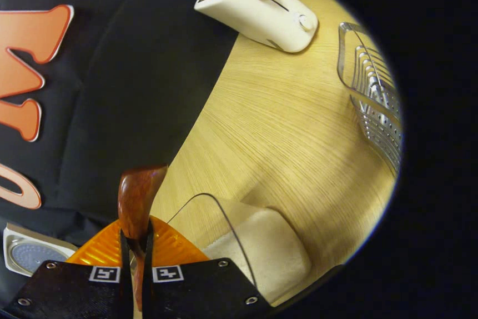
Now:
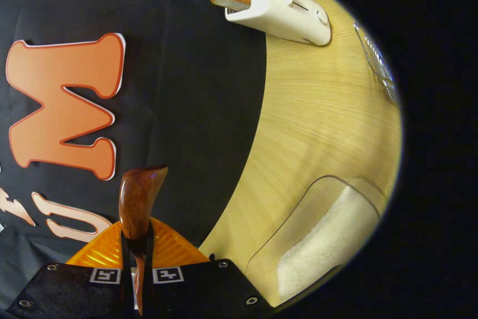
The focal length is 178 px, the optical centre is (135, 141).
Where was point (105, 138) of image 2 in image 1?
[33, 100]
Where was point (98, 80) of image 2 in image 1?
[38, 46]
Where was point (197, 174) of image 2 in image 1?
[116, 153]
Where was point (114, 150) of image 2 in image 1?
[40, 113]
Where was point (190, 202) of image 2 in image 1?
[106, 179]
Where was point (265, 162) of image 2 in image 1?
[190, 157]
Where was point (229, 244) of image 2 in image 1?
hidden
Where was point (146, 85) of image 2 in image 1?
[81, 56]
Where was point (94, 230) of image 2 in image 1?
[20, 191]
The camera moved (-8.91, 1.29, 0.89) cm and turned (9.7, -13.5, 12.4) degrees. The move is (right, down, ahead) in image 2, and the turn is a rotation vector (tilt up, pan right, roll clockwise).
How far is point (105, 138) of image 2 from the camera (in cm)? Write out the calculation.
Same point in image 1: (33, 100)
Lens distortion: too large to triangulate
Depth ≈ 40.5 cm
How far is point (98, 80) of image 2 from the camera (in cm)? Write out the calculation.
Same point in image 1: (38, 46)
Lens distortion: too large to triangulate
Depth ≈ 35.5 cm
